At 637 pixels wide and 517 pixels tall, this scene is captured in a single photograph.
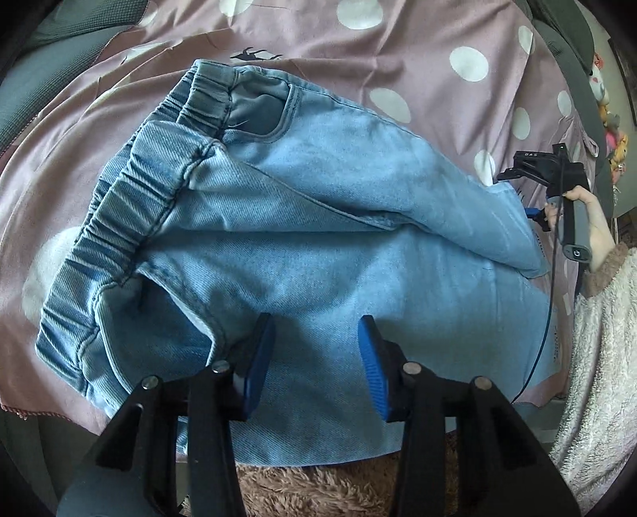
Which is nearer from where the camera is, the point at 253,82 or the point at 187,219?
the point at 187,219

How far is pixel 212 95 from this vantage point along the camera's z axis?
114mm

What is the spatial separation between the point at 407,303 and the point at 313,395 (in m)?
0.08

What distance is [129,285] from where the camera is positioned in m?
0.08

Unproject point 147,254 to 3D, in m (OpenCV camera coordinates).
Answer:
(-0.079, -0.002, 0.094)

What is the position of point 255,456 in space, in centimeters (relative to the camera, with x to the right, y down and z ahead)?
(-2.8, 8.7, 7.9)

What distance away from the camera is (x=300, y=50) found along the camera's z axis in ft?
0.80

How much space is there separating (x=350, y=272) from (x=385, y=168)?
0.283 ft

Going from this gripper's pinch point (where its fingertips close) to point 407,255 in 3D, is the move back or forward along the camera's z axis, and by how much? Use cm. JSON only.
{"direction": "forward", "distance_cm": 3.5}

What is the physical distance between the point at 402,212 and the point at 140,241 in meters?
0.16

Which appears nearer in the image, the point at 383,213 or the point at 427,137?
the point at 383,213

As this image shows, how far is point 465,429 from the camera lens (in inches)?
2.14

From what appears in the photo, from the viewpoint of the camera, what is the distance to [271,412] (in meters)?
0.10

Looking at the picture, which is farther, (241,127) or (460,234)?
(460,234)

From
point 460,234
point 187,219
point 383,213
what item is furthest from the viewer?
point 460,234

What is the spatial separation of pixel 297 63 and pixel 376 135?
0.13 meters

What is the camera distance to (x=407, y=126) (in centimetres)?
27.2

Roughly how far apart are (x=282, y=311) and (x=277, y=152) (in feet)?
0.34

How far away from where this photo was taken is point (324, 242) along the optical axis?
0.14m

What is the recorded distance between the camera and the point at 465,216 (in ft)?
0.61

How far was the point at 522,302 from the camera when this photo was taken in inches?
9.82

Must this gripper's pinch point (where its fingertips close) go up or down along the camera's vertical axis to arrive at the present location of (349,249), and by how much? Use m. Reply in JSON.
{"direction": "up", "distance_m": 0.041}

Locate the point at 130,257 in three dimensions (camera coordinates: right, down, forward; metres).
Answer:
(-0.086, -0.001, 0.087)

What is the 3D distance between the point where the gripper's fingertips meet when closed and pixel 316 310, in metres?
0.009

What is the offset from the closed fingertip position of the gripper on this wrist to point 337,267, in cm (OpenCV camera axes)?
(1.1, -3.0, 1.1)

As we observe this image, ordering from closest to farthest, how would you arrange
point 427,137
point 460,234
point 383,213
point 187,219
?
point 187,219, point 383,213, point 460,234, point 427,137

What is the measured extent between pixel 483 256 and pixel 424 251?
0.10m
